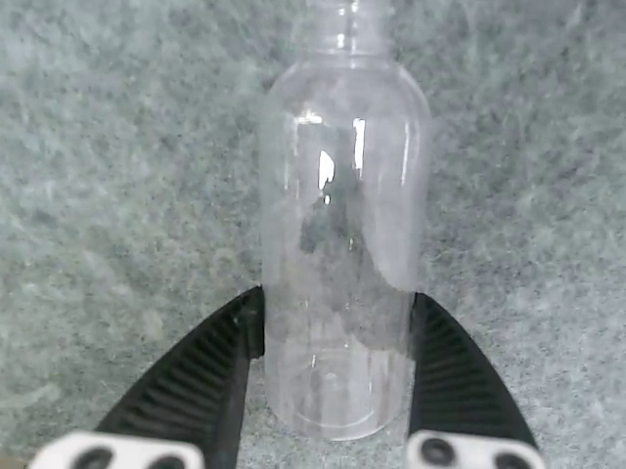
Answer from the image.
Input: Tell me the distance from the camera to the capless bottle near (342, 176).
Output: Its depth is about 11 centimeters.
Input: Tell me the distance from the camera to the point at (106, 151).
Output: Its depth is about 13 centimeters.
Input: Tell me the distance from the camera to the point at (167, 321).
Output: Its depth is about 15 centimeters.
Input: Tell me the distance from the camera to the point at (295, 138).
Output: Its depth is about 11 centimeters.
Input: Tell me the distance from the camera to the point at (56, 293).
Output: Its depth is about 14 centimeters.
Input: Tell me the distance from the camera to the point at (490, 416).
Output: Its depth is about 8 centimeters.
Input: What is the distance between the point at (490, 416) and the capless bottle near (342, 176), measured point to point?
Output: Roughly 6 centimeters in a straight line.
